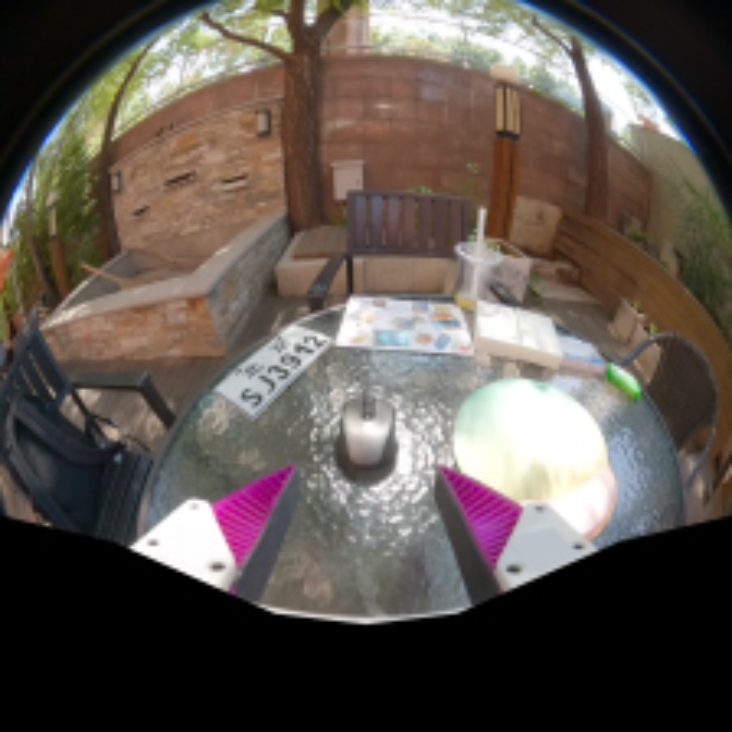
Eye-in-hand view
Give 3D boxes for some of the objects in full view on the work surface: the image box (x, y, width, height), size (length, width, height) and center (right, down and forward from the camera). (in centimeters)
1. silver computer mouse: [337, 392, 58, 85]; [8.5, 5.6, 3.6]; [0.0, 6.7, 29.0] cm

